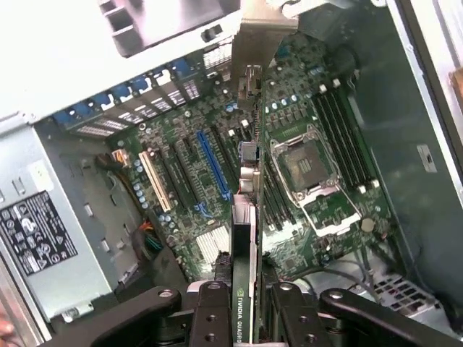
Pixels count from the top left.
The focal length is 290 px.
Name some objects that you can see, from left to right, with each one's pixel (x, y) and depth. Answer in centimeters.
1. black plastic part: [129, 323]; 8.2 cm
2. green computer motherboard: [183, 162]; 39.3 cm
3. black plastic part: [210, 34]; 23.8 cm
4. black plastic part: [211, 325]; 8.0 cm
5. black plastic part: [240, 246]; 13.2 cm
6. black plastic part: [300, 322]; 8.2 cm
7. black plastic part: [388, 327]; 8.1 cm

